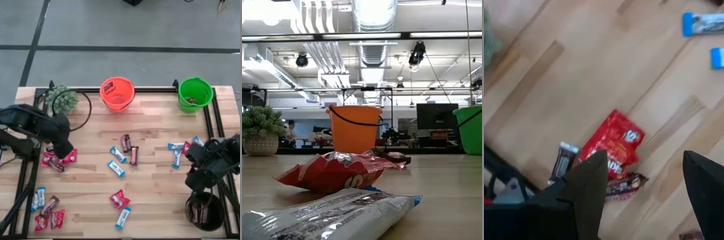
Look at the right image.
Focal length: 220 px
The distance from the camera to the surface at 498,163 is 0.357 m.
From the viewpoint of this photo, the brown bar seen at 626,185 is 0.329 m away.
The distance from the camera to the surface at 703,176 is 0.080 m.
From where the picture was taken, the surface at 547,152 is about 0.364 m away.
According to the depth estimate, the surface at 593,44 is 0.348 m from the camera.
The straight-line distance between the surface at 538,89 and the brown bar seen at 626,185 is 0.206 m.
